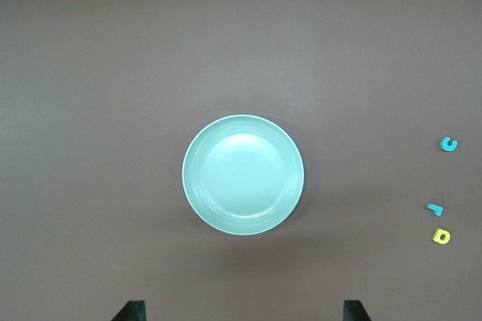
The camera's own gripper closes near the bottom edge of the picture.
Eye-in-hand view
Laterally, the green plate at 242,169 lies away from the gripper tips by 3.2 cm to the left.
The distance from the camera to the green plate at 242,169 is 56.2 cm.
